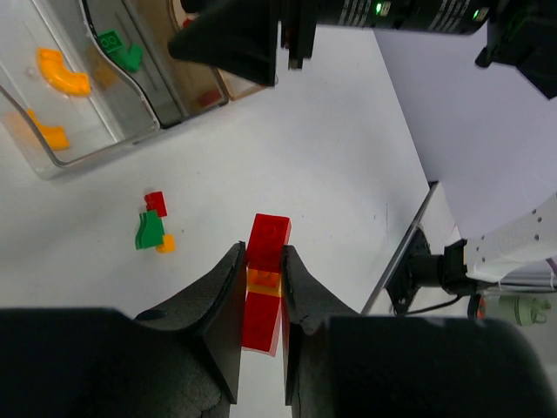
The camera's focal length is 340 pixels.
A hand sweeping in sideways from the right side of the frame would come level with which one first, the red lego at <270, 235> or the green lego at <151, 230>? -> the red lego
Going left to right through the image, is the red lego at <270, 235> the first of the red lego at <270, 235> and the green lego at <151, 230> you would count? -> no
